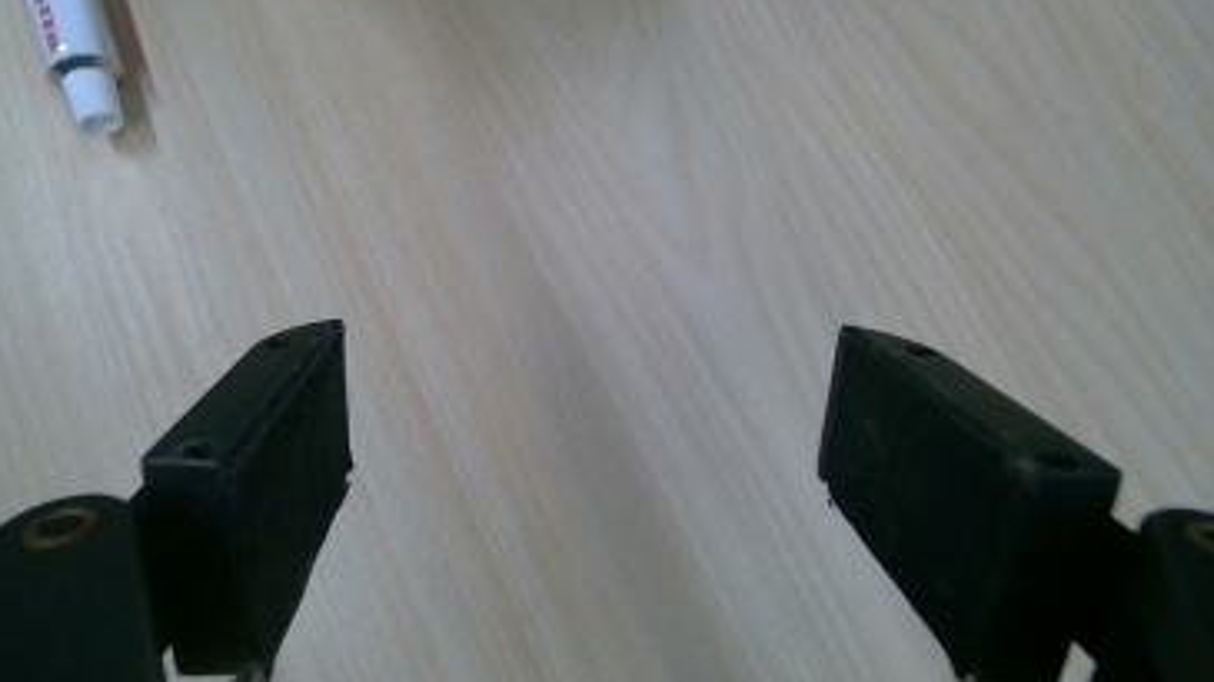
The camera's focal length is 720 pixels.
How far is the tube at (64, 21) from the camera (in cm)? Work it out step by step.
True size ≈ 2.1 cm
Endpoints: (33, 31), (100, 11)
Apparent size = √((100 - 33)² + (31 - 11)²) = 70 px
Distance from the camera = focal length × true size / apparent size = 720 × 2.1 / 70 = 21.6 cm
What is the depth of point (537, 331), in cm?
23.9
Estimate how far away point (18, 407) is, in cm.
22.6
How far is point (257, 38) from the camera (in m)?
0.248
